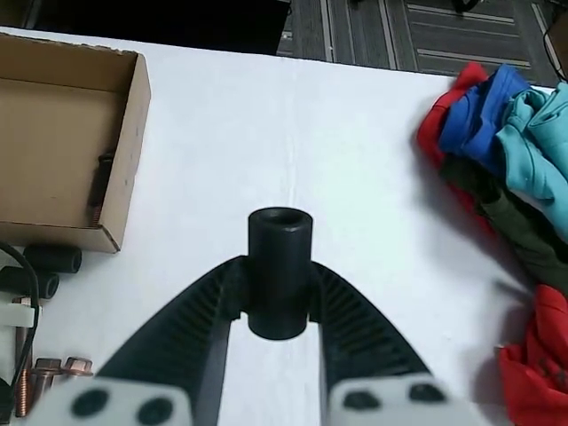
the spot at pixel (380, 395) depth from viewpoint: 7.7 cm
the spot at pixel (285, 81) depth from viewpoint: 40.7 cm
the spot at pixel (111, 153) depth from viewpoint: 32.4 cm
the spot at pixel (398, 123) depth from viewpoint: 40.5 cm
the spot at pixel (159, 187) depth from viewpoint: 32.8 cm
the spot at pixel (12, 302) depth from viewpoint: 26.9 cm
